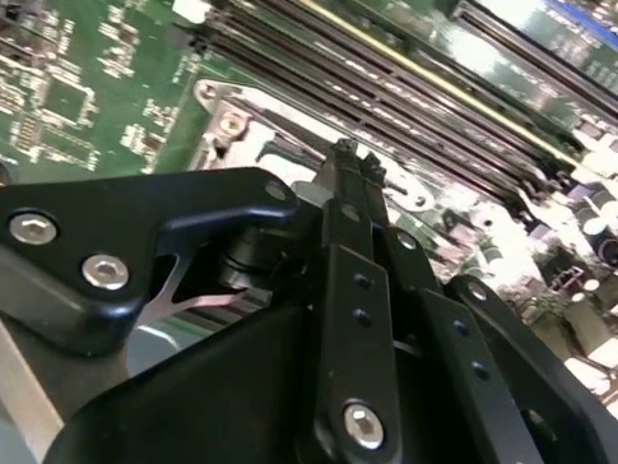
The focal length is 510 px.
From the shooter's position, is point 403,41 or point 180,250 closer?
point 180,250

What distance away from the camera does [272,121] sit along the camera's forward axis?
0.184m

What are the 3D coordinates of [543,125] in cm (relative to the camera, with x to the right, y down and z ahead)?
(8.7, -3.9, 18.5)

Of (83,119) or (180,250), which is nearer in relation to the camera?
(180,250)

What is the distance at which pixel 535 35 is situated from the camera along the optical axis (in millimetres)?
167

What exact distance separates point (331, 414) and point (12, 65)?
0.583 ft

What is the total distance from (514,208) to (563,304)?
0.071m

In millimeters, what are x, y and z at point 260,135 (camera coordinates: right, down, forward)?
(-18, -35, 183)

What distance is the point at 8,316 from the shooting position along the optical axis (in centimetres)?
7.1

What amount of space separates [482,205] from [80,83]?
16.3 centimetres

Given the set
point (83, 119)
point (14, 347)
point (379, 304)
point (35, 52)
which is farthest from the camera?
point (83, 119)

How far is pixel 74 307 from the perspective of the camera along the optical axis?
2.62 inches

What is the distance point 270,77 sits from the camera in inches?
6.81

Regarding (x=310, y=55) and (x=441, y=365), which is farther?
(x=310, y=55)

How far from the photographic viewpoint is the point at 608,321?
0.219m

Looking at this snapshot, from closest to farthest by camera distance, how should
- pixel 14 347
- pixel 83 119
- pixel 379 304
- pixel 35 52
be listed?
pixel 14 347, pixel 379 304, pixel 35 52, pixel 83 119

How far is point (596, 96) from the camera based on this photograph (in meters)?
0.169

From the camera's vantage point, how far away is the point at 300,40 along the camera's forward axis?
0.550 ft

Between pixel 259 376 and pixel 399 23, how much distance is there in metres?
0.135

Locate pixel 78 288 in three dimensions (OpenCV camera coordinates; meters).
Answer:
(-0.031, 0.008, 0.068)

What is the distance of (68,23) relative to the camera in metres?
0.168

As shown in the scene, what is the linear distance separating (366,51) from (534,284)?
13.5cm

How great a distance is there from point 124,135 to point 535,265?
18.3cm
